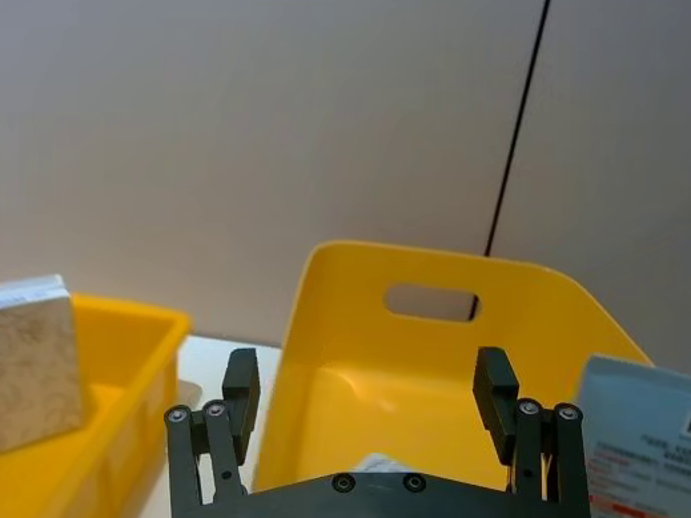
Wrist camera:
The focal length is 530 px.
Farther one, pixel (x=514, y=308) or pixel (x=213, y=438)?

pixel (x=514, y=308)

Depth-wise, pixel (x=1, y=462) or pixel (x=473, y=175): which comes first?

pixel (x=1, y=462)

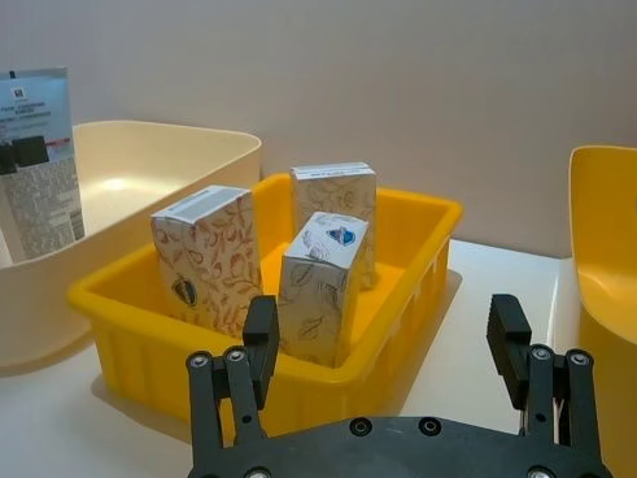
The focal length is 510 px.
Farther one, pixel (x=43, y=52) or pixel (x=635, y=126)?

pixel (x=43, y=52)

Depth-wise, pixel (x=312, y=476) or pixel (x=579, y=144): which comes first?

pixel (x=312, y=476)

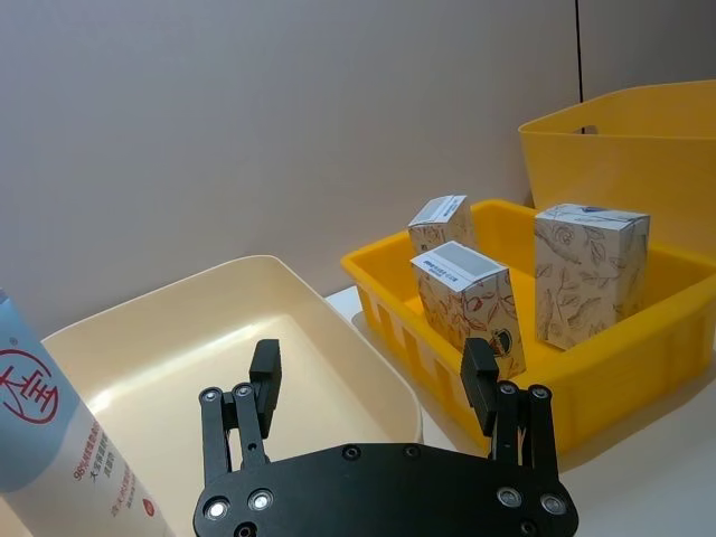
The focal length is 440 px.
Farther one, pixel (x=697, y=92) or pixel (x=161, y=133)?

pixel (x=697, y=92)

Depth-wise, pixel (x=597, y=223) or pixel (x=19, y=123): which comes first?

pixel (x=597, y=223)

